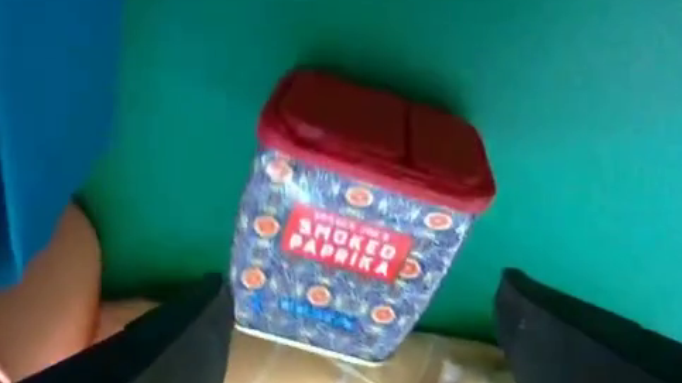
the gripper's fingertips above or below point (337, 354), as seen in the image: above
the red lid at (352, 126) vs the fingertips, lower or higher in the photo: higher
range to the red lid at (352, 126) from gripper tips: 44 mm
